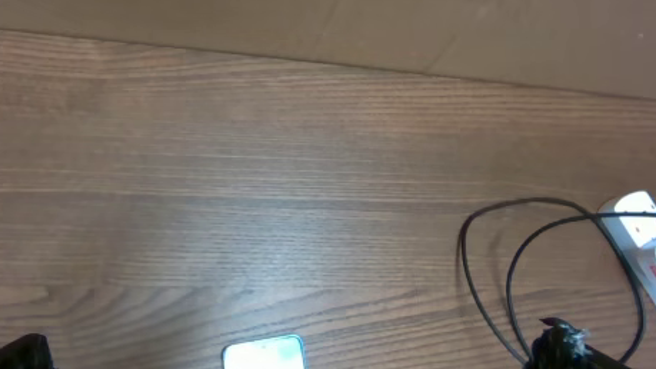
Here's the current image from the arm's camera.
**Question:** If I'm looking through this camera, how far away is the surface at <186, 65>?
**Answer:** about 0.490 m

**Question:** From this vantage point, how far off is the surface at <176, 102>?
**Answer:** about 0.475 m

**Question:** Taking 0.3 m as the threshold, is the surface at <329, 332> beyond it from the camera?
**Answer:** yes

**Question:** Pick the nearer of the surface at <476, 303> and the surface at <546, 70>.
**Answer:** the surface at <476, 303>

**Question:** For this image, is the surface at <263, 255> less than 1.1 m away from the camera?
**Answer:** yes

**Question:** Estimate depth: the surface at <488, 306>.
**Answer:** about 0.524 m

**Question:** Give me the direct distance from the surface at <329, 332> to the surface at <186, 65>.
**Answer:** about 0.316 m

